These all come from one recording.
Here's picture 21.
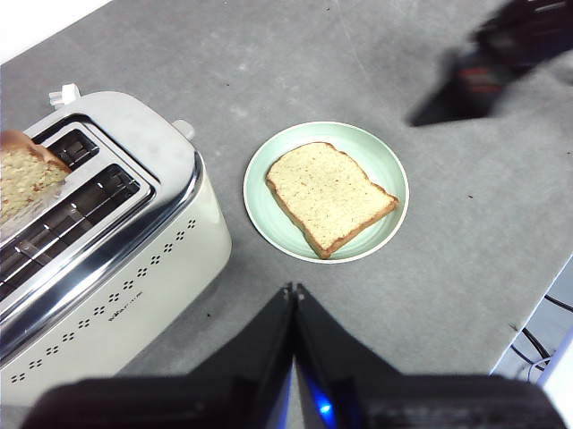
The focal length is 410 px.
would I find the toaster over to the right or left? Left.
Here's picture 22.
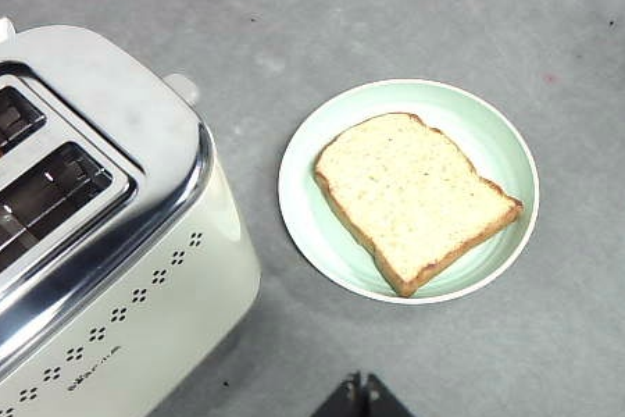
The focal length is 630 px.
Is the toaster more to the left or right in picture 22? Left.
